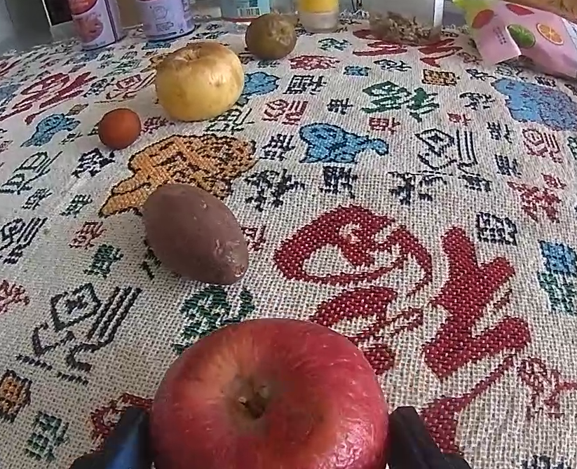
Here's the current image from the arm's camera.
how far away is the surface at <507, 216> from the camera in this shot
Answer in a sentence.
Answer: The photo places the surface at <507, 216> at a depth of 219 mm.
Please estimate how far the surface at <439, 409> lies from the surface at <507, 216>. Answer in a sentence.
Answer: The Euclidean distance from the surface at <439, 409> to the surface at <507, 216> measures 124 mm.
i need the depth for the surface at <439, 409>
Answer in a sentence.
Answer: The camera is separated from the surface at <439, 409> by 147 mm.
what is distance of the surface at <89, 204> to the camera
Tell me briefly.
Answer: The depth of the surface at <89, 204> is 255 mm.
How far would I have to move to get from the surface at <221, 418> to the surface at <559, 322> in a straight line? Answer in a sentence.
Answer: In the real scene, the surface at <221, 418> and the surface at <559, 322> are separated by 163 mm, point to point.
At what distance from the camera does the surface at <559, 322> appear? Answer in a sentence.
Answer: The camera's distance to the surface at <559, 322> comes out to 169 mm.
